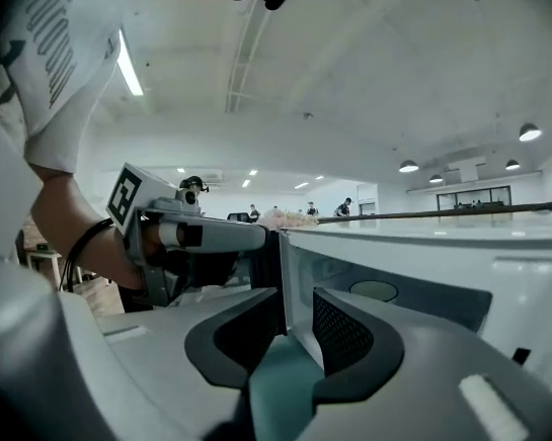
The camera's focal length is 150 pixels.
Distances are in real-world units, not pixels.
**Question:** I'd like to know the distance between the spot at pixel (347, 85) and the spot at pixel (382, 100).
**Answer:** 0.99 m.

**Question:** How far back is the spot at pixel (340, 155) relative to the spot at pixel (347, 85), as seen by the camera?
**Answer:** 1.74 m.

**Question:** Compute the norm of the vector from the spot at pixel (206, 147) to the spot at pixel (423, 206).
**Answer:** 8.79 m.

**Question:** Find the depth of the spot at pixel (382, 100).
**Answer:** 2.36 m.

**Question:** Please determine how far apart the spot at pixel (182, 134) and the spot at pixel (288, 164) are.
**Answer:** 2.45 m.

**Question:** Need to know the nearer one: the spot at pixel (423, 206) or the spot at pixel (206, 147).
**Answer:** The spot at pixel (206, 147).

